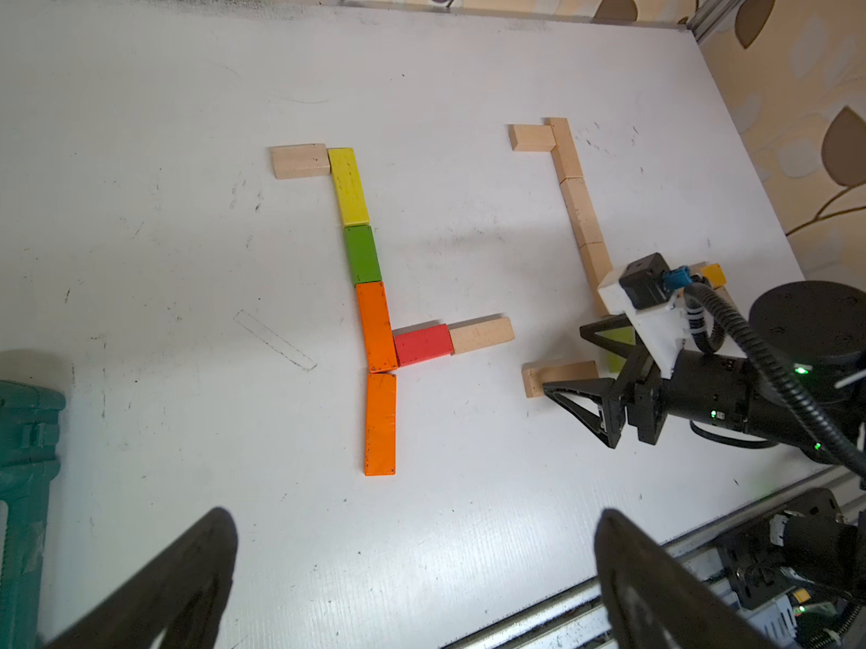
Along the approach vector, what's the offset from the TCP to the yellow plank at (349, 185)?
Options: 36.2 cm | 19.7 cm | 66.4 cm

36.2 cm

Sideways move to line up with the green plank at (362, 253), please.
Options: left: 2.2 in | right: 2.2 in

left: 2.2 in

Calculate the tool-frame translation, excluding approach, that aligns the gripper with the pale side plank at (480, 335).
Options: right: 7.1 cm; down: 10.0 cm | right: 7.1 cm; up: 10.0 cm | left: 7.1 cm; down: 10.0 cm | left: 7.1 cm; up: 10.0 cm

right: 7.1 cm; down: 10.0 cm

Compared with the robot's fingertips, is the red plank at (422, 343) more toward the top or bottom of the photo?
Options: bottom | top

top

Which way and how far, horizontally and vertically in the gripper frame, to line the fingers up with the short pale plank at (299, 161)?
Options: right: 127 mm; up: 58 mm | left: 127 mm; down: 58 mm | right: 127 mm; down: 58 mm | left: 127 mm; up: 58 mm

left: 127 mm; up: 58 mm

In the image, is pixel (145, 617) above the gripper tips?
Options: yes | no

no

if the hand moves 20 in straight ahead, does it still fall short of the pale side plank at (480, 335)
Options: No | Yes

No

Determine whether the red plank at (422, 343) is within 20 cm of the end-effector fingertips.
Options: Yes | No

No

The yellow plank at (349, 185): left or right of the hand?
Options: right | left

left

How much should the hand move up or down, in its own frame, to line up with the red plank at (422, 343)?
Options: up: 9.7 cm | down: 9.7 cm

down: 9.7 cm

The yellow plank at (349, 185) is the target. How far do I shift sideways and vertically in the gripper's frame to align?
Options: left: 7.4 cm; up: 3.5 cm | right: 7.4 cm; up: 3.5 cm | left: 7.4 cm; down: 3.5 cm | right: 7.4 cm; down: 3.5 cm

left: 7.4 cm; up: 3.5 cm

